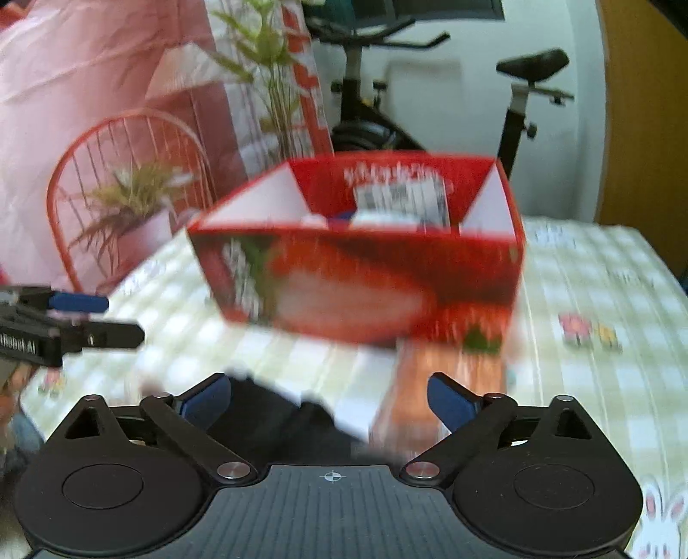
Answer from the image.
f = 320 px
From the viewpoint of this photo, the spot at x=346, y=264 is 0.250 metres away.
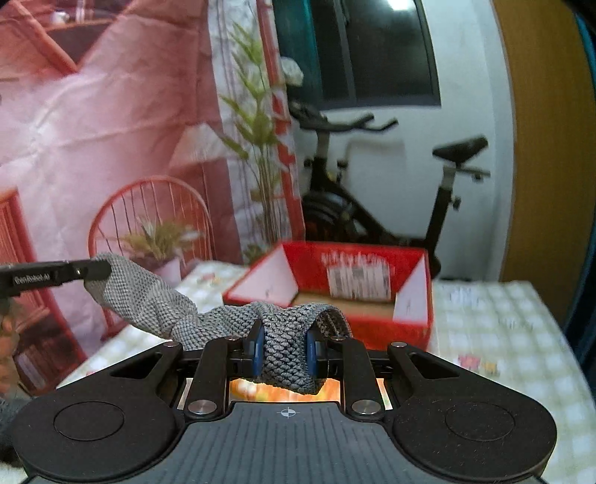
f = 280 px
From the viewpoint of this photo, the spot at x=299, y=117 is 1.119 metres away.
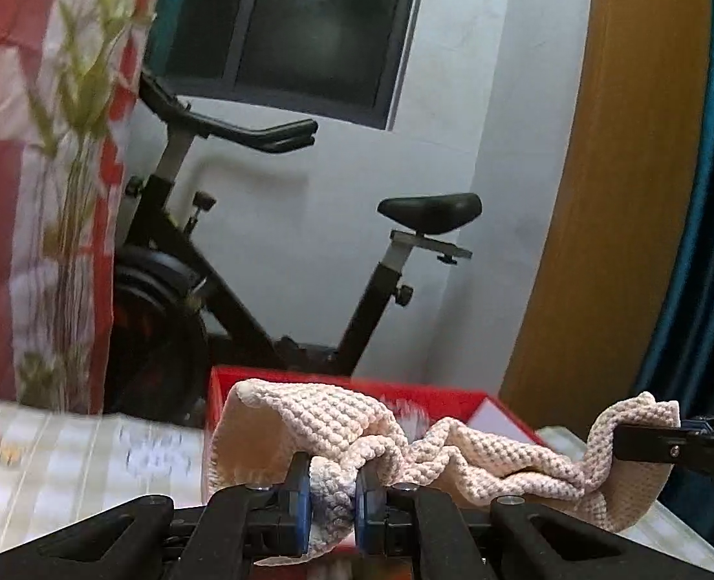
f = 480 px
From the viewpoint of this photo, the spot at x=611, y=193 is 0.843 metres away.
